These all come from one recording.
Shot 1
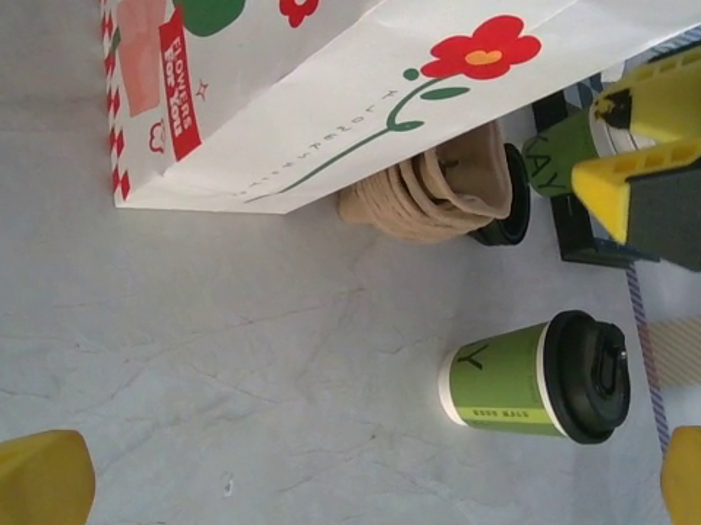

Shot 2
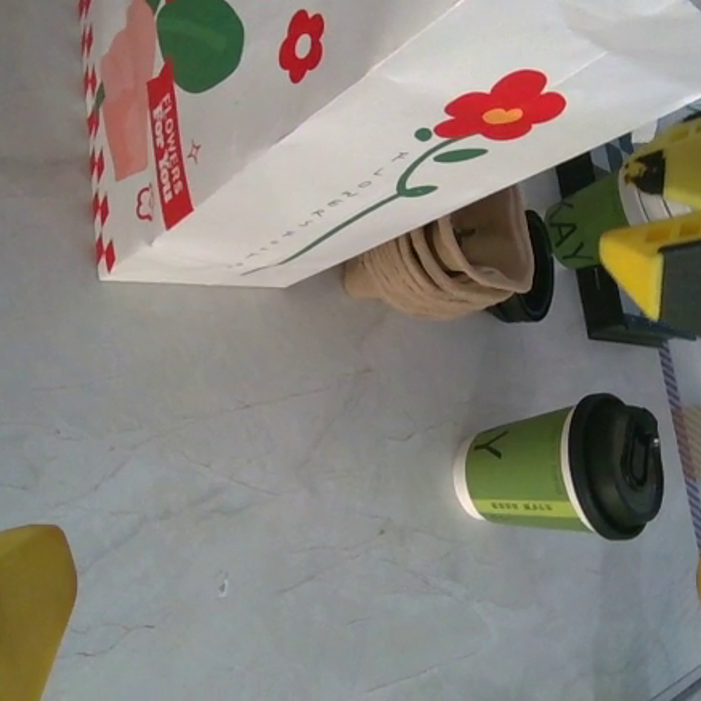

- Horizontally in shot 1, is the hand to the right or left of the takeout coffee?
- left
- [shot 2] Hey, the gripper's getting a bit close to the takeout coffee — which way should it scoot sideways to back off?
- left
